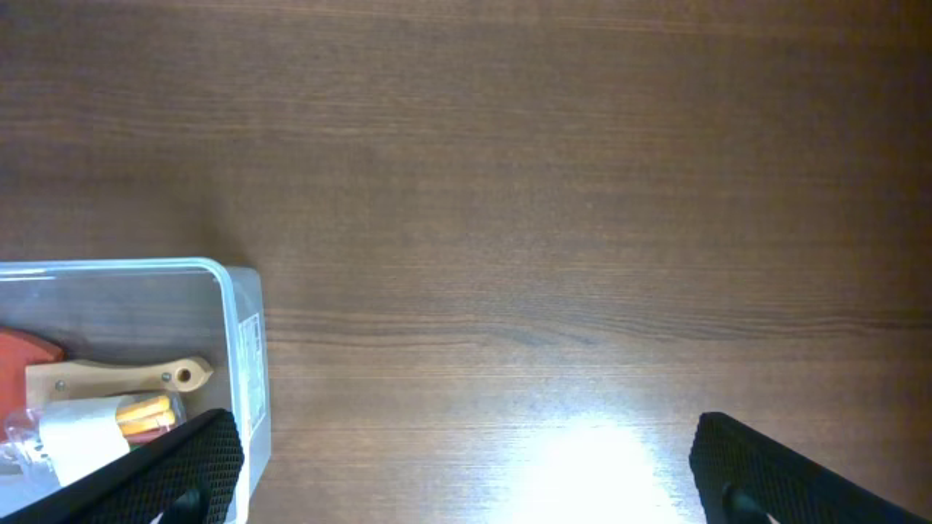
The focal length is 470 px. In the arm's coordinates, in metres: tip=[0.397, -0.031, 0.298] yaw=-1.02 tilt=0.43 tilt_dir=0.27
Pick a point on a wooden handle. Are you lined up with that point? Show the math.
Wooden handle: pixel (76, 379)
Where the gripper would land: (418, 294)
Error right in the picture ≈ -0.260 m
Error up in the picture ≈ -0.061 m
Picture right, in the arm's axes = (cos(yaw), sin(yaw)) = (cos(-1.02), sin(-1.02)) = (0.523, -0.852)
Picture up, in the arm's axes = (-sin(yaw), cos(yaw)) = (0.852, 0.523)
Move = error right · picture right + error up · picture up = -0.260 · (0.523, -0.852) + (-0.061) · (0.852, 0.523) = (-0.188, 0.190) m
New position = tip + move = (0.397, -0.031) + (-0.188, 0.190) = (0.209, 0.159) m
Length of the move = √((-0.188)² + 0.190²) = 0.267 m
Lined up (within 0.02 m)? 0.267 ≥ 0.02, so no
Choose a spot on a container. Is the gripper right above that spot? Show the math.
Container: pixel (156, 310)
Where the gripper would land: (418, 294)
Error right in the picture ≈ -0.211 m
Error up in the picture ≈ -0.011 m
Picture right, in the arm's axes = (cos(yaw), sin(yaw)) = (cos(-1.02), sin(-1.02)) = (0.523, -0.852)
Picture up, in the arm's axes = (-sin(yaw), cos(yaw)) = (0.852, 0.523)
Move = error right · picture right + error up · picture up = -0.211 · (0.523, -0.852) + (-0.011) · (0.852, 0.523) = (-0.120, 0.174) m
New position = tip + move = (0.397, -0.031) + (-0.120, 0.174) = (0.277, 0.143) m
Length of the move = √((-0.120)² + 0.174²) = 0.211 m
Lined up (within 0.02 m)? 0.211 ≥ 0.02, so no
